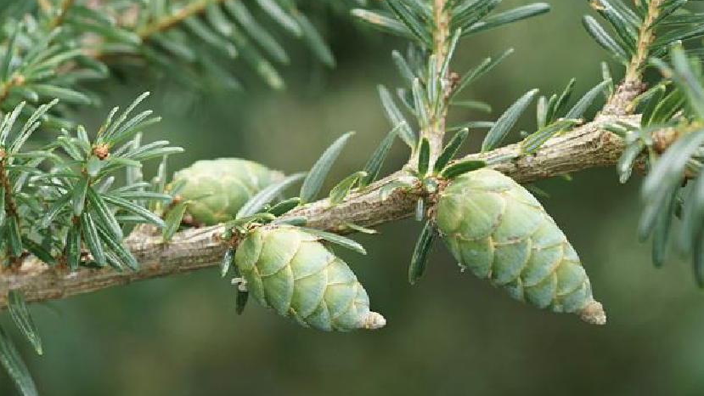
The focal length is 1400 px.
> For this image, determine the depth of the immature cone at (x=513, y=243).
Approximately 16.1 centimeters.
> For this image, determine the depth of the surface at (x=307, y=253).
Approximately 16.5 centimeters.
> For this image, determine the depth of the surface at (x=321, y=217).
Approximately 17.2 centimeters.
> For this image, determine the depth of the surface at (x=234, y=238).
Approximately 17.1 centimeters.
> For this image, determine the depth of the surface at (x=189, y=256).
Approximately 17.5 centimeters.
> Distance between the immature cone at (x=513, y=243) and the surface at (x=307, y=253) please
That's roughly 2.4 centimeters.
